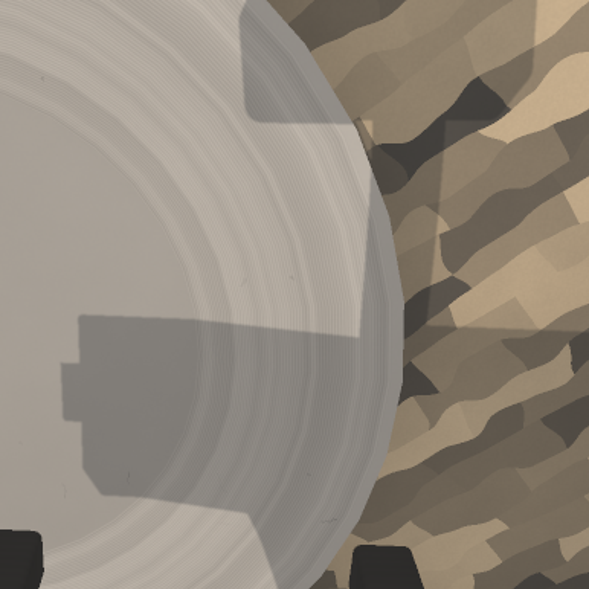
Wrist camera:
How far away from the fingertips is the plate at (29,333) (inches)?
5.1
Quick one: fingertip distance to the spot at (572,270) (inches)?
6.1
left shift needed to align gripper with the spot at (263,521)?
No.
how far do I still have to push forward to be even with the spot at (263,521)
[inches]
4.2
